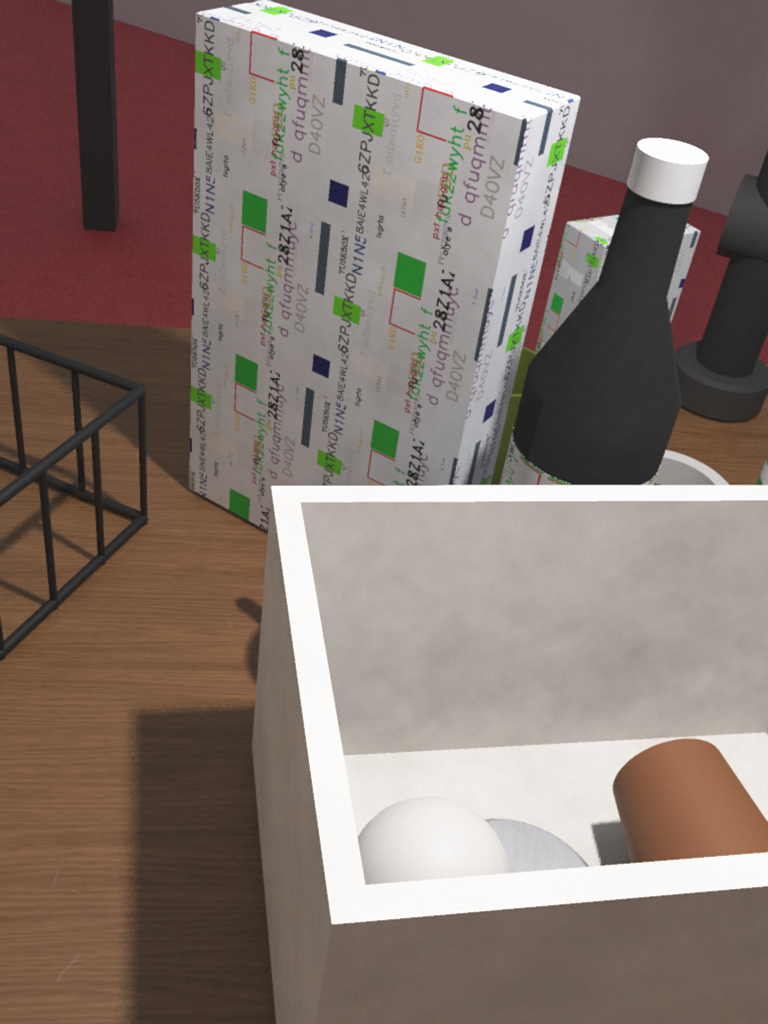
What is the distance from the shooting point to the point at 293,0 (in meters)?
3.818

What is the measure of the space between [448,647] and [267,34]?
310 mm

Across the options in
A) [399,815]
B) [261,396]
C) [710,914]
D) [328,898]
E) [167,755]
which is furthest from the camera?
[261,396]

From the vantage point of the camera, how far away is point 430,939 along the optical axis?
304 millimetres

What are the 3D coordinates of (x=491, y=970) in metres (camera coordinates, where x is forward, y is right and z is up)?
(0.322, 0.033, -0.140)

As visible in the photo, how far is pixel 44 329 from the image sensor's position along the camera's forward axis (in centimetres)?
85.6

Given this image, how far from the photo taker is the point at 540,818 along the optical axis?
0.530 m

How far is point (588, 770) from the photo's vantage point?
1.831 ft

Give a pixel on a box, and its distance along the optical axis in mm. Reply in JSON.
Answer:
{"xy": [358, 255], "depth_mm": 540}

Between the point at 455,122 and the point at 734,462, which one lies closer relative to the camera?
the point at 455,122

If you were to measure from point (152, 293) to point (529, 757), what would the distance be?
2121mm

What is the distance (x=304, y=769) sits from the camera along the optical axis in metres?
0.344

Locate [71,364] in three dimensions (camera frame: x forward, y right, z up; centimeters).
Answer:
(62.7, -18.6, 8.8)

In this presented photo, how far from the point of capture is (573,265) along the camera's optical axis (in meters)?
0.702

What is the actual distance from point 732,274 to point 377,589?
499 millimetres

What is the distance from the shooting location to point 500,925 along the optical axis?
1.002 feet

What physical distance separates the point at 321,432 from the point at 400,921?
1.183ft

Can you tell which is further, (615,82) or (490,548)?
(615,82)
